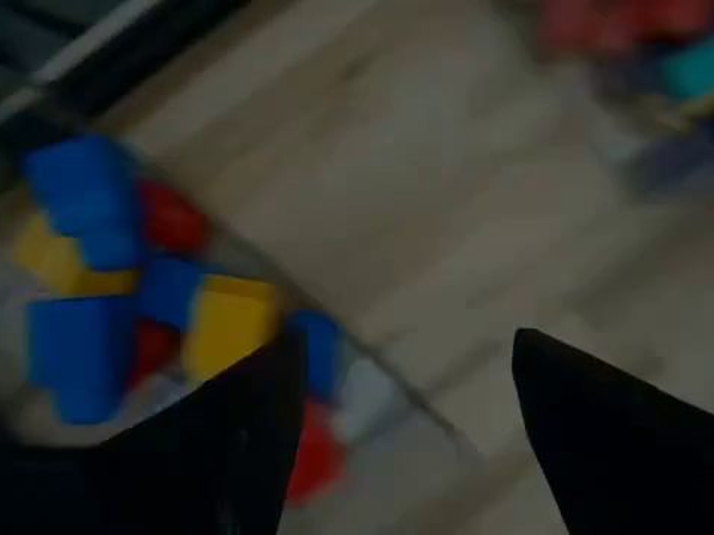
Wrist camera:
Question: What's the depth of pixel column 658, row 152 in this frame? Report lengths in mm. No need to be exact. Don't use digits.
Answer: two hundred sixty-five millimetres

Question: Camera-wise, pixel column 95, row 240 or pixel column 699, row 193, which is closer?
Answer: pixel column 95, row 240

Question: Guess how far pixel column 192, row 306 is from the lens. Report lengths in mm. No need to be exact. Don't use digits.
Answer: two hundred forty-three millimetres

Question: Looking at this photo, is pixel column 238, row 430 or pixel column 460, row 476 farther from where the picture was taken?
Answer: pixel column 460, row 476

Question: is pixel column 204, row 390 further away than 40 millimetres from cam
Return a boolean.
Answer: true

